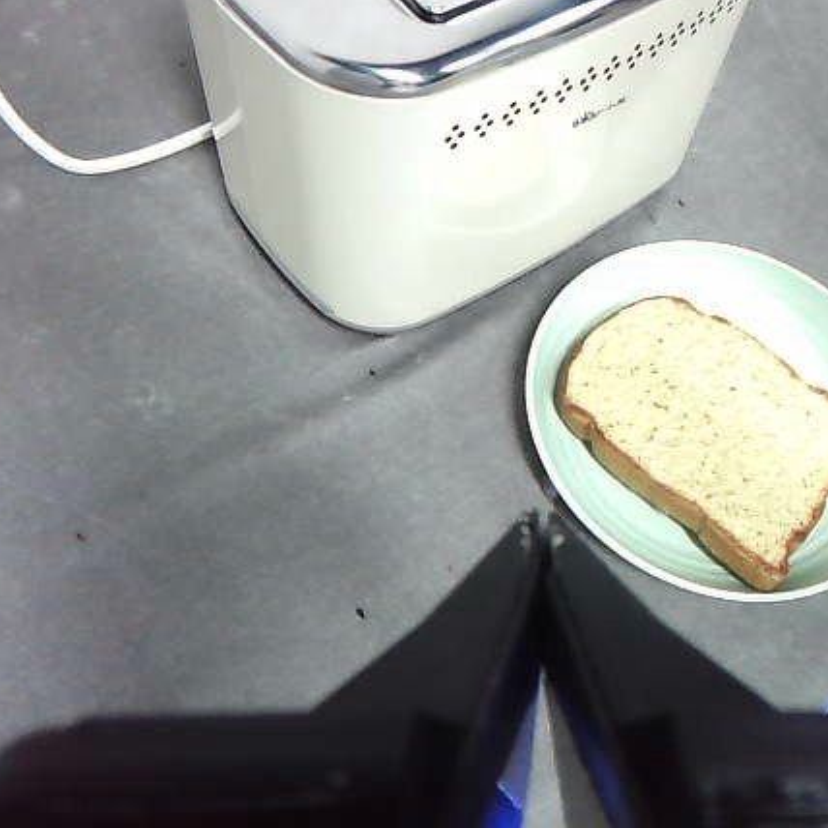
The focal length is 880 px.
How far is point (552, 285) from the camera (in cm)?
48.6
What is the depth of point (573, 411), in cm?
42.6
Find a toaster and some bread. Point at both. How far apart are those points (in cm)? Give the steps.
Toaster: pixel (451, 88), depth ≈ 30.8 cm
Bread: pixel (691, 413), depth ≈ 43.0 cm
Gap in the image plane ≈ 16.0 cm
Depth gap = 43.0 - 30.8 = 12.2 cm
Straight-line distance = sqrt(gap in the image plane^2 + depth gap^2) = sqrt(16.0^2 + 12.2^2) = 20.1 cm
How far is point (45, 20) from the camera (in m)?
0.535
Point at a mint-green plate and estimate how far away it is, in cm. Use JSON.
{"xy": [739, 285], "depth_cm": 48.8}
